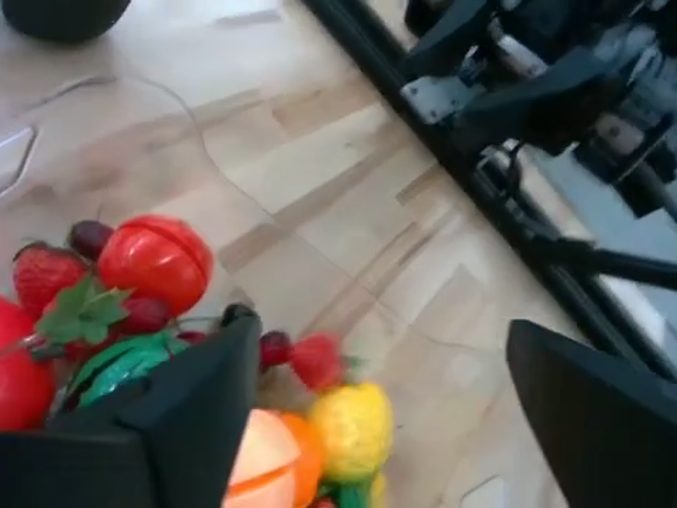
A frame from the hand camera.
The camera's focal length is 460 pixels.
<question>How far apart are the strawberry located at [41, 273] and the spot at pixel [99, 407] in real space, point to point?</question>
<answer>17.2 centimetres</answer>
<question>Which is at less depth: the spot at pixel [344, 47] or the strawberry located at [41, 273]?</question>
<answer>The strawberry located at [41, 273]</answer>
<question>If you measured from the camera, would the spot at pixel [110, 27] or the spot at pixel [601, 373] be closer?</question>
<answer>The spot at pixel [601, 373]</answer>
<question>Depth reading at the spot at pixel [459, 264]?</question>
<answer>42.6 centimetres</answer>
